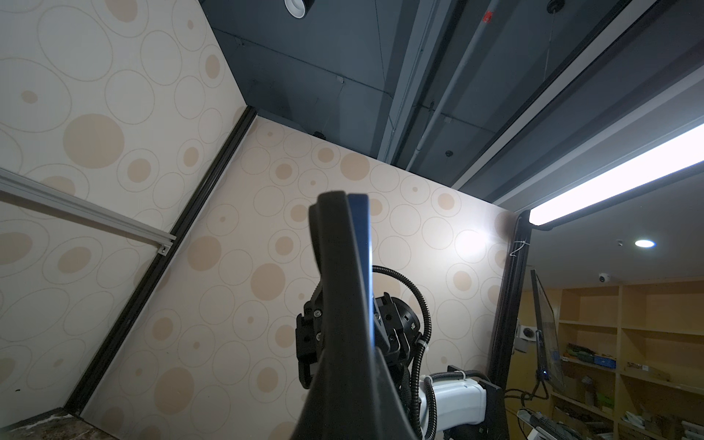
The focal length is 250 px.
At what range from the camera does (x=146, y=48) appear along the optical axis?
524 millimetres

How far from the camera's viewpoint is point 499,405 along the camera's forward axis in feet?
1.313

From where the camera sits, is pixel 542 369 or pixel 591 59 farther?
pixel 591 59

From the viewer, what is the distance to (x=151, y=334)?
0.702m

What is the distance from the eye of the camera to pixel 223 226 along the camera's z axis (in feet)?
2.619

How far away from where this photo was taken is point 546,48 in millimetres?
2024

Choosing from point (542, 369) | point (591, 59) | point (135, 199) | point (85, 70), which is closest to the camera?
point (85, 70)

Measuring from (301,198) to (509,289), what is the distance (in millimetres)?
702

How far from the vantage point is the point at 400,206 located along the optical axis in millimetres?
834

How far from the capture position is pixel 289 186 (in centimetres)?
84.5

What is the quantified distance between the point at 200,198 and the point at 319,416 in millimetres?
884

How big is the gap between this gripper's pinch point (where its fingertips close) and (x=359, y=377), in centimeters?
4.9

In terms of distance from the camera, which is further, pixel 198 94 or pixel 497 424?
pixel 198 94

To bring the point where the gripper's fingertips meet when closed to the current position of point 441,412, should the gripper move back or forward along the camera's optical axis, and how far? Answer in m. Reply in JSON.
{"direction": "forward", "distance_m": 0.262}

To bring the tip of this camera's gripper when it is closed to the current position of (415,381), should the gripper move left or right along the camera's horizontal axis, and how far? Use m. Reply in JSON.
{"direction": "right", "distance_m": 0.074}

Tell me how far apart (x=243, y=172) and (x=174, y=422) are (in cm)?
68.8

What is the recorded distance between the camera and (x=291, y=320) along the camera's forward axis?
0.726 m

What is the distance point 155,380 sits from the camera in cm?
66.9

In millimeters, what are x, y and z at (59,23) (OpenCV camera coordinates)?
(-463, -295, 395)

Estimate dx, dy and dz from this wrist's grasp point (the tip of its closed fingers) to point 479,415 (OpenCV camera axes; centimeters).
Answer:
(21.1, 24.3, 30.1)

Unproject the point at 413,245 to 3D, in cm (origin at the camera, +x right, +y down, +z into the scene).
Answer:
(20.9, 7.5, 79.8)

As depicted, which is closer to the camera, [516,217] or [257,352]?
[257,352]

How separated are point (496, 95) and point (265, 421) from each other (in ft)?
10.039

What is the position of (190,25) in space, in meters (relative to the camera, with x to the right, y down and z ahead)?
(-0.385, -0.445, 0.601)

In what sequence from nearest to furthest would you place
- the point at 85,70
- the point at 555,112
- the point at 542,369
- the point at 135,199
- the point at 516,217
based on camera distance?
the point at 85,70, the point at 542,369, the point at 135,199, the point at 516,217, the point at 555,112

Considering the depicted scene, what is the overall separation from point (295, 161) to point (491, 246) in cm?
71.2

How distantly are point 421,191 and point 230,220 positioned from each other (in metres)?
0.644
